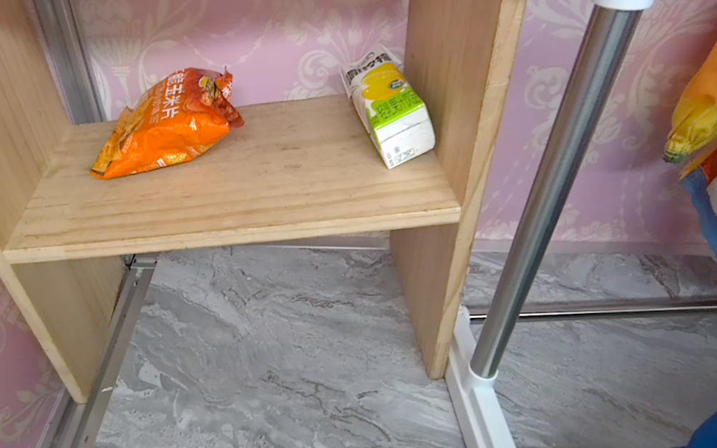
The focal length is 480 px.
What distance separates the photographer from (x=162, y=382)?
1.618ft

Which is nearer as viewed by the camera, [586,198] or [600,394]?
[600,394]

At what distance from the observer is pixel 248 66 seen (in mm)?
557

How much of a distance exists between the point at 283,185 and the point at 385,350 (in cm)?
23.5

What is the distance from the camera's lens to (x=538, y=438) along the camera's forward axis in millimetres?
506

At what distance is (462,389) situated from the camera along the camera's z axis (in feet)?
1.631

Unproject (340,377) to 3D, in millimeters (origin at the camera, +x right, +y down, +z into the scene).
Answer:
(-25, 155, 525)

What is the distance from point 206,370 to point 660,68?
578 millimetres

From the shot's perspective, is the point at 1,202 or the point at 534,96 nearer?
the point at 1,202

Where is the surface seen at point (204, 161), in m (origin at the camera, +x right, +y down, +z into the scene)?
(-0.148, -0.055, 0.443)

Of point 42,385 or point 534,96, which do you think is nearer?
point 42,385

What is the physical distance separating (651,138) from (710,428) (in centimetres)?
37.3

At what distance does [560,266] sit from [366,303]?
257 millimetres

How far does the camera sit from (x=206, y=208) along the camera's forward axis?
0.392 meters

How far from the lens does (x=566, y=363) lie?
576 millimetres

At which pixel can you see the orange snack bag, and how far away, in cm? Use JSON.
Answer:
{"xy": [164, 125], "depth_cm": 39.8}

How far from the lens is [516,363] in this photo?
22.29 inches

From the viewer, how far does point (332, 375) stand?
1.726ft
